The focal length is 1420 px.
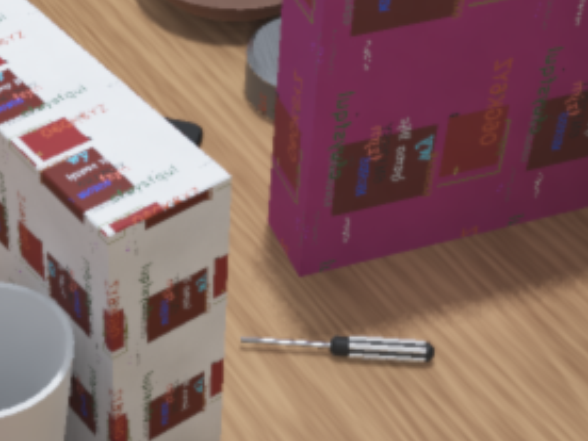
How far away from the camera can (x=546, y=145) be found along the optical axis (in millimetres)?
796

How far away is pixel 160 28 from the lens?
0.957m

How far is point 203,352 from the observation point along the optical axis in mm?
643

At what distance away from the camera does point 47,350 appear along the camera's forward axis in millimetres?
639

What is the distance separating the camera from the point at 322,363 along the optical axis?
0.745 metres
